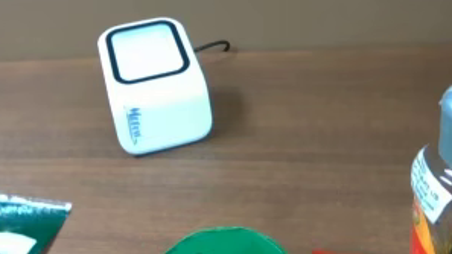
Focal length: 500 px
**To start with the rightmost of the two items in the image, which should the arm pick up, the pale green packet at (12, 222) or the white scanner?**
the white scanner

**Turning the picture 90 degrees anticlockwise into portrait, which half would hold the pale green packet at (12, 222), the top or bottom?**
bottom

